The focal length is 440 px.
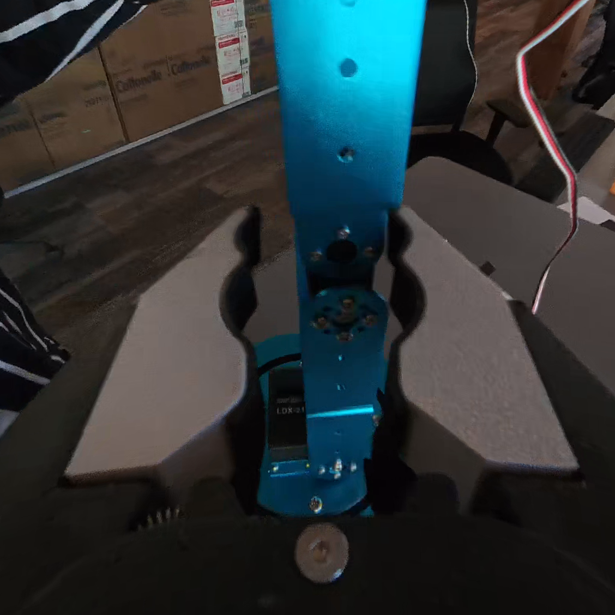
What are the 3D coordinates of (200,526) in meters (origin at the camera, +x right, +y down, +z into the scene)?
(-0.013, 0.025, 0.058)

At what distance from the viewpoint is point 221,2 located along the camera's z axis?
237.1 centimetres

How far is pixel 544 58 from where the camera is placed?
9.365 ft

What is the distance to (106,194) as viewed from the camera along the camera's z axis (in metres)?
2.222

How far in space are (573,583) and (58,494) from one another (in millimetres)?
64

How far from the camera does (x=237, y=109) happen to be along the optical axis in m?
2.867

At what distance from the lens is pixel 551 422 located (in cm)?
7.0

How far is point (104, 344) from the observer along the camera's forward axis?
87mm

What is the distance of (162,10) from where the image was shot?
85.62 inches

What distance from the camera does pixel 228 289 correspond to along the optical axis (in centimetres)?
9.8

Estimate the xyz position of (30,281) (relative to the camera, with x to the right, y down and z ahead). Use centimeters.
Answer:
(-111.6, -13.9, 184.3)

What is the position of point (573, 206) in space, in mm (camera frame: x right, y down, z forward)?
(287, -114, 447)

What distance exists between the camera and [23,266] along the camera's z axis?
1895 millimetres
